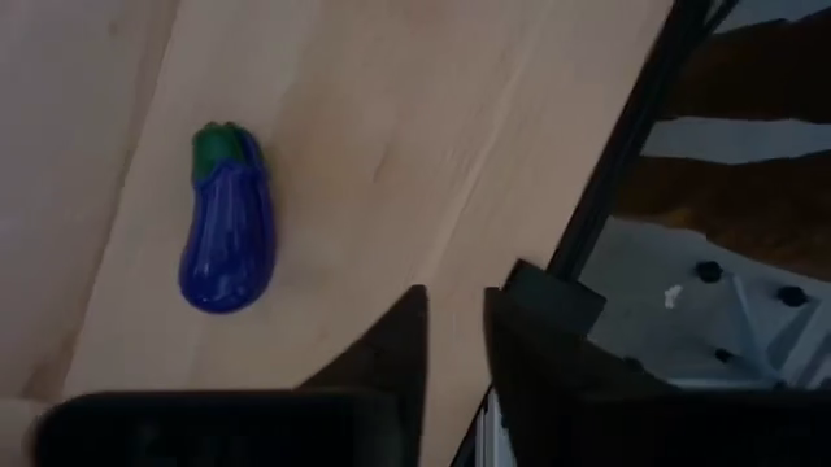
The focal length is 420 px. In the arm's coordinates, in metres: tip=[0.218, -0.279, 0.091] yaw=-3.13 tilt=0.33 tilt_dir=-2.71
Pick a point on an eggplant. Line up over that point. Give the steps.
Eggplant: at (229, 254)
Spot straight below the gripper: (380, 237)
Offset right in the image: about -0.064 m
Offset up in the image: about 0.002 m
Image right, in the arm's axes = (cos(yaw), sin(yaw)) = (cos(-3.13), sin(-3.13)) = (-1.000, -0.012)
Image up, in the arm's axes = (-sin(yaw), cos(yaw)) = (0.012, -1.000)
Move = offset right * image right + offset up * image up = -0.064 * (-1.000, -0.012) + 0.002 * (0.012, -1.000) = (0.064, -0.001) m
Target = tip + move = (0.218, -0.279) + (0.064, -0.001) = (0.282, -0.280) m
Distance to move = sqrt(0.064^2 + (-0.001)^2) = 0.064 m
Already lined up (within 0.02 m)? 0.064 >= 0.02, so no
